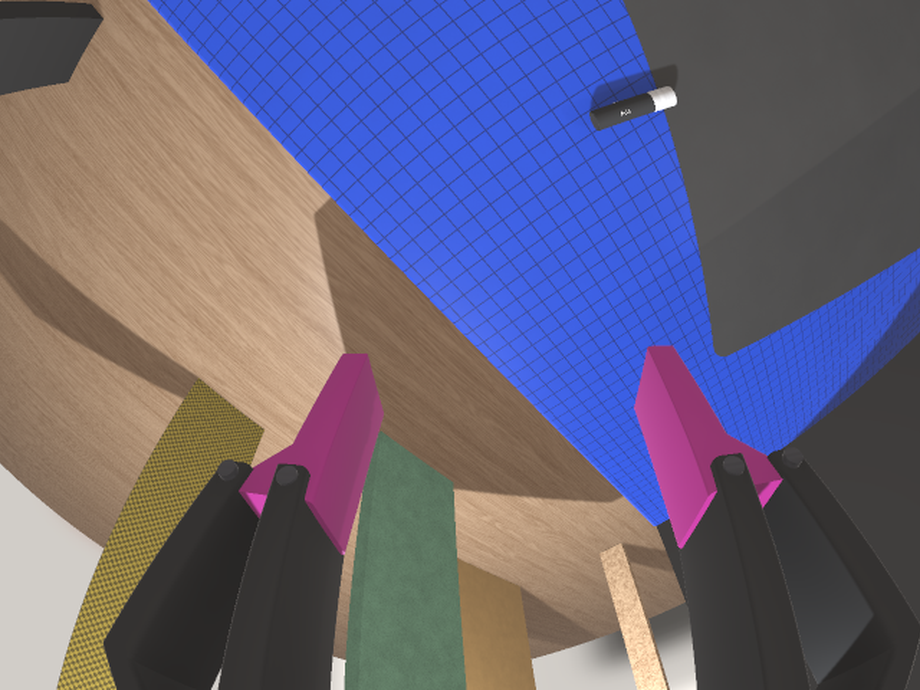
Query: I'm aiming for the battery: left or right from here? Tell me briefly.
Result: Easy: right.
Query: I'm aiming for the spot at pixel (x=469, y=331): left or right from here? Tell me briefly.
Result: Easy: left.
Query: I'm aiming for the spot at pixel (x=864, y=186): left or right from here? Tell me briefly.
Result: Easy: right.
